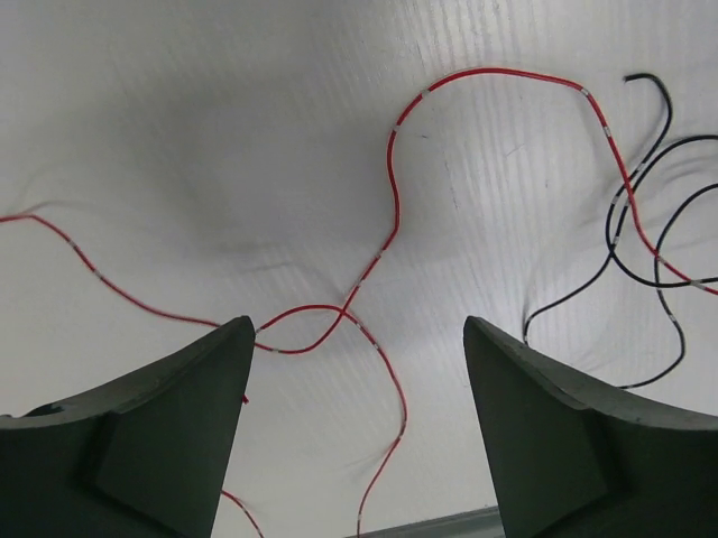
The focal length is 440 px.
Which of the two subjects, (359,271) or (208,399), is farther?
(359,271)

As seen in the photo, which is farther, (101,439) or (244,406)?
(244,406)

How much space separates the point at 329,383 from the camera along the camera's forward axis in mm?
207

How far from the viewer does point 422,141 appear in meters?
0.15

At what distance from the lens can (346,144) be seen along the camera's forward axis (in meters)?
0.15

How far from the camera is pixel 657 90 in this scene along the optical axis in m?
0.13

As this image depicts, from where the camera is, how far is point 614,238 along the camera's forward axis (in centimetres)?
16.2

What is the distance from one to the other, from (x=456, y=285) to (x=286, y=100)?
0.09 m

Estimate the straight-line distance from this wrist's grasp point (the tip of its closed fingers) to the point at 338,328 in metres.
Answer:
0.04

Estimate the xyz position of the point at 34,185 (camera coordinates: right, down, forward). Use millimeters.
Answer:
(-115, -34, 159)

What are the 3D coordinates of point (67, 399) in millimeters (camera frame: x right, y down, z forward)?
(-53, 22, 82)

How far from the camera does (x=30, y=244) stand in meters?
0.17

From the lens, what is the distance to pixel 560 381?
0.09 m

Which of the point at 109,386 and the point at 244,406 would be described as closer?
the point at 109,386

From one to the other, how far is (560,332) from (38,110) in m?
0.21

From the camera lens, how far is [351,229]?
0.17m

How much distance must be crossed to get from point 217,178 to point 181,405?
0.09 metres

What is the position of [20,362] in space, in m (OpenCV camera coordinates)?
(-0.154, 0.039, 0.205)

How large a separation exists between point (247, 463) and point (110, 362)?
3.59 inches

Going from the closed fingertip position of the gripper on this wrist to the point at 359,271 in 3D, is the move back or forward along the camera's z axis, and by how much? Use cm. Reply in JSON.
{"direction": "forward", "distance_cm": 2.5}

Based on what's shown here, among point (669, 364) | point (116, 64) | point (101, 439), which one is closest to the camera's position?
point (101, 439)

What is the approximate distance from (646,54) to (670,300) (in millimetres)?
98

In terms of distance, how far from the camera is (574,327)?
18.5 cm

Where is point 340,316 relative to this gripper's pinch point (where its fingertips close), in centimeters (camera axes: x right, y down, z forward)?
(-0.4, -0.1, 3.7)

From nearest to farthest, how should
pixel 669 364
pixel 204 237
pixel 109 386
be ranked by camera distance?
pixel 109 386, pixel 204 237, pixel 669 364

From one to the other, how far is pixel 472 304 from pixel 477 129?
7.1 centimetres

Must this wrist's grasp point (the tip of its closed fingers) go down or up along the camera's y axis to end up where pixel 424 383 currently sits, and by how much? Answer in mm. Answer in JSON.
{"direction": "down", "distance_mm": 32}
